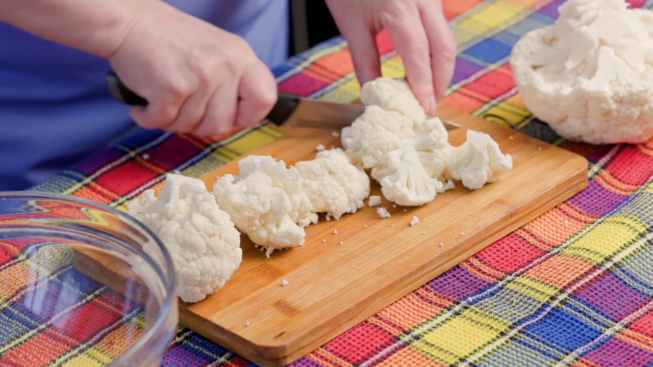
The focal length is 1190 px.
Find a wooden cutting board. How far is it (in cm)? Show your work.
Location: (370, 247)
Edge pixels: (186, 325), (582, 157)
Apparent size = sqrt((582 - 186)**2 + (325 - 157)**2) = 430 px
True size ~ 24.7 cm
Depth = focal length * true size / apparent size = 1190 * 24.7 / 430 = 68.4 cm
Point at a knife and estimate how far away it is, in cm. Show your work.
Location: (281, 108)
Edge pixels: (109, 87), (459, 126)
Apparent size = sqrt((459 - 109)**2 + (126 - 87)**2) = 352 px
True size ~ 23.7 cm
Depth = focal length * true size / apparent size = 1190 * 23.7 / 352 = 80.1 cm
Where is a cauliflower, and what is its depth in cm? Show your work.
Location: (191, 235)
Edge pixels: (163, 184), (221, 287)
Apparent size = sqrt((221 - 163)**2 + (287 - 184)**2) = 118 px
True size ~ 6.4 cm
Depth = focal length * true size / apparent size = 1190 * 6.4 / 118 = 64.5 cm
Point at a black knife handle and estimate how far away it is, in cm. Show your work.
Location: (136, 100)
Edge pixels: (109, 89), (296, 108)
Apparent size = sqrt((296 - 109)**2 + (108 - 89)**2) = 188 px
True size ~ 12.5 cm
Depth = focal length * true size / apparent size = 1190 * 12.5 / 188 = 79.1 cm
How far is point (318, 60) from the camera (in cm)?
92.2
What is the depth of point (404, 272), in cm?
66.4
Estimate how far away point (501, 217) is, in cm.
70.7
